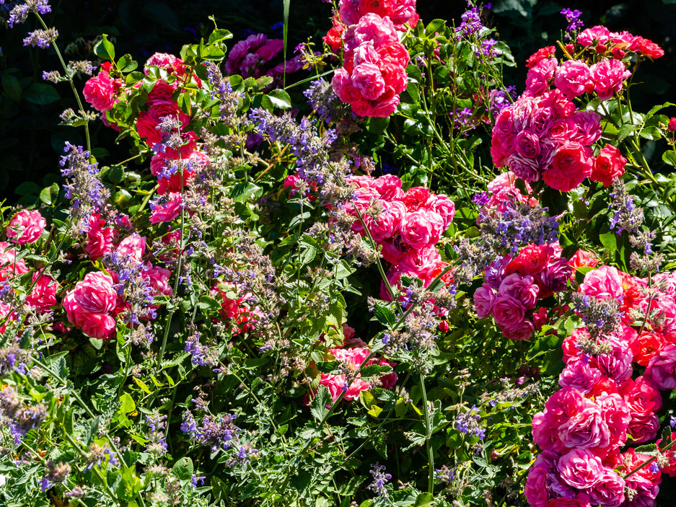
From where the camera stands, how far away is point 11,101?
3.60 m

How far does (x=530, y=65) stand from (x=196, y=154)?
0.95m

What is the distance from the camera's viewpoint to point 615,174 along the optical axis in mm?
2318

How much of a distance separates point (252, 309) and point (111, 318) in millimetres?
387

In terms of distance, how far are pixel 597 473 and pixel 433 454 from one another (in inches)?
25.3

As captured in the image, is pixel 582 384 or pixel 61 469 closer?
pixel 61 469

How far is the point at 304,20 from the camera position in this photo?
4353mm

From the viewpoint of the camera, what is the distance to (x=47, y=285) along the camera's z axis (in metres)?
2.61

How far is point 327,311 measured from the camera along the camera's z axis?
247 centimetres

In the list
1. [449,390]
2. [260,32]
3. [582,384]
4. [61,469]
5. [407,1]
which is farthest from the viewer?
[260,32]

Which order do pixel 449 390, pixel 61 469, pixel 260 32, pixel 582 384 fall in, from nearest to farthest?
pixel 61 469
pixel 582 384
pixel 449 390
pixel 260 32

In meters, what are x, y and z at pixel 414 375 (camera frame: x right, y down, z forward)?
(0.20, 0.31, 2.47)

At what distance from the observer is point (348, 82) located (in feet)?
8.96

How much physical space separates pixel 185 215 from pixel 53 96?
3.91 ft

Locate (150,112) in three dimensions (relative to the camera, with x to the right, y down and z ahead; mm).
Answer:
(-556, -419, 2813)

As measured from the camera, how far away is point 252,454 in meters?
2.09

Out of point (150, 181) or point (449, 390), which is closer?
point (449, 390)

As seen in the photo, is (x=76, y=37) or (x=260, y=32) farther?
(x=260, y=32)

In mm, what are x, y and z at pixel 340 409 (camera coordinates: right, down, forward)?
(5, 403, 2466)

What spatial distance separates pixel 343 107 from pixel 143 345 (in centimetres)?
92

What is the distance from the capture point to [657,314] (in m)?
2.07

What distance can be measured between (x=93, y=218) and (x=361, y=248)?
913mm

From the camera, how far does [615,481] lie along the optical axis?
75.2 inches
